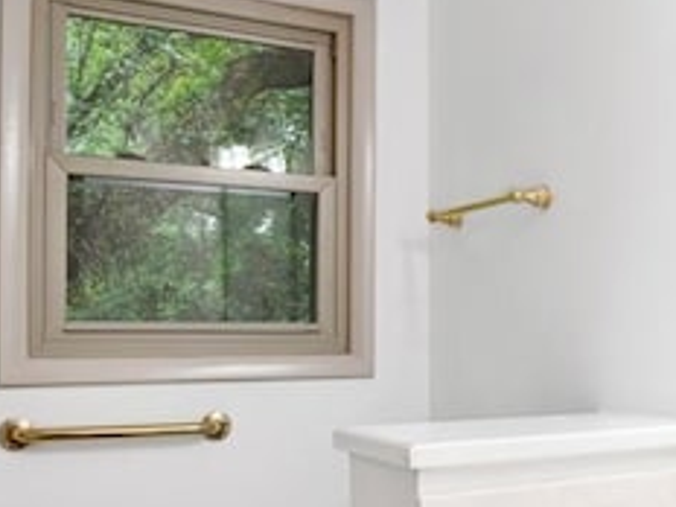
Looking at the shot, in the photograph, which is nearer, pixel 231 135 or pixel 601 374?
pixel 601 374

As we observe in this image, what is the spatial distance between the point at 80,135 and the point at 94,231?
0.78ft

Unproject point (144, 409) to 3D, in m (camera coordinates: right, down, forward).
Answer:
(-0.45, 0.38, 2.55)

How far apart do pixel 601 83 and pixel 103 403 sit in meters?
1.40

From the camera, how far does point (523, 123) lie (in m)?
2.35

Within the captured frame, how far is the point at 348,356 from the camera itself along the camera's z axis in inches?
108

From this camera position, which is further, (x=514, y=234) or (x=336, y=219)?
(x=336, y=219)

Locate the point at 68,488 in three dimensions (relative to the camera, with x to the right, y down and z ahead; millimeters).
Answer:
(-615, 559, 2497)

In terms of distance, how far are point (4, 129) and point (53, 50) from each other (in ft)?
0.86

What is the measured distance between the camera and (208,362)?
2609mm

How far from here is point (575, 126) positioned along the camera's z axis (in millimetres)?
2132

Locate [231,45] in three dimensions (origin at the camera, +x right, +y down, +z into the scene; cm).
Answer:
(-26, -54, 281)

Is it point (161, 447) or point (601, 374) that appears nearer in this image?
point (601, 374)

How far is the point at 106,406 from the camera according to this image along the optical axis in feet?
8.32

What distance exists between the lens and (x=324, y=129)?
2857 mm

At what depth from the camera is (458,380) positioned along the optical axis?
2624mm

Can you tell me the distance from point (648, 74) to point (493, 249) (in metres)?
0.69

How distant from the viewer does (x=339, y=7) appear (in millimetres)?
2817

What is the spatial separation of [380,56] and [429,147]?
0.28 m

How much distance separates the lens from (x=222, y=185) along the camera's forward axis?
274 centimetres

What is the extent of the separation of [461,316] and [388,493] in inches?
42.6
